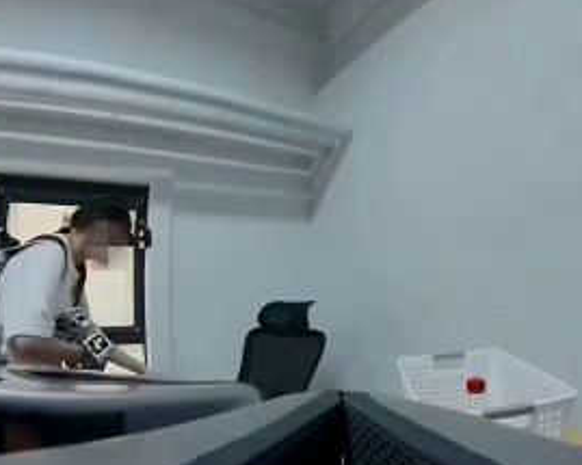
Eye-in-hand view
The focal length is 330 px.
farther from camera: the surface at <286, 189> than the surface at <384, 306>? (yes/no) Yes.
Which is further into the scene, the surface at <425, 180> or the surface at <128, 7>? The surface at <128, 7> lies farther out.
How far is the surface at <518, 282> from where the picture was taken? Around 1.00 m.
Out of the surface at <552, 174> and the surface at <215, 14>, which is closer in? The surface at <552, 174> is closer.
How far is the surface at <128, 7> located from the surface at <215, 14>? Estimated: 0.59 m.
